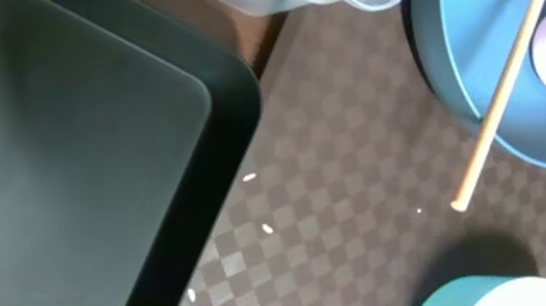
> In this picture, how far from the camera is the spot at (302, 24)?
31.7 centimeters or so.
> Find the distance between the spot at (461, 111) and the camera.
About 33.2 centimeters.
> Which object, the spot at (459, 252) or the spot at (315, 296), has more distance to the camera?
My answer is the spot at (459, 252).
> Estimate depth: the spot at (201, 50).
The camera is 26.2 centimeters from the spot at (201, 50).
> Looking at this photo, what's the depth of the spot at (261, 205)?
That's 31.1 centimeters.
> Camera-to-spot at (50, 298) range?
The spot at (50, 298) sits about 26.0 centimeters away.
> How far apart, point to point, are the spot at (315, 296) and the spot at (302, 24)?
roughly 15.7 centimeters
